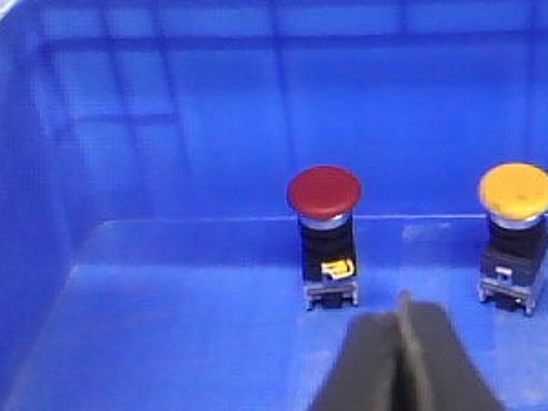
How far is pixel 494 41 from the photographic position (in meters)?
0.47

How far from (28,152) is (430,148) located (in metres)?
0.22

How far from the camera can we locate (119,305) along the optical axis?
0.53m

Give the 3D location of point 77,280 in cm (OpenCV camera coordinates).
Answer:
(-11.3, 4.3, 54.9)

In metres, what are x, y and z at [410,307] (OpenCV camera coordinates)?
(0.017, 0.013, 0.112)

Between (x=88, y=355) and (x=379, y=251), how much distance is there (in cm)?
17.1

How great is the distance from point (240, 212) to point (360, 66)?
0.13m

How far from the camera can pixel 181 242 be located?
0.56 meters

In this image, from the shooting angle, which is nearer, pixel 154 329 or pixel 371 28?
pixel 371 28

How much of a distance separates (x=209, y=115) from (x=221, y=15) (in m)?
0.07

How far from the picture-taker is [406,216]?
552 mm

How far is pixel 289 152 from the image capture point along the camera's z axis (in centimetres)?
53.5

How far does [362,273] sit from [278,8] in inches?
6.35

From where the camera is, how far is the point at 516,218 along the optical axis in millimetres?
435

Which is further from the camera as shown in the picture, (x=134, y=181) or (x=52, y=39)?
(x=134, y=181)

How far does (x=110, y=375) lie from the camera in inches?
19.47

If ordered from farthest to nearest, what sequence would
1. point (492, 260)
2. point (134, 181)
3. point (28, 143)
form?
1. point (134, 181)
2. point (28, 143)
3. point (492, 260)

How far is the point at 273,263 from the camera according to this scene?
1.786 ft

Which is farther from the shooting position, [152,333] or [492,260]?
[152,333]

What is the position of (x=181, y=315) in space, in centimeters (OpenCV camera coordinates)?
(-5.1, 6.1, 52.2)

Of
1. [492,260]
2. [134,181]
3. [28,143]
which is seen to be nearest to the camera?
[492,260]

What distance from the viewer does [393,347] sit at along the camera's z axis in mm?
101

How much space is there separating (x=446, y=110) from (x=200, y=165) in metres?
0.15
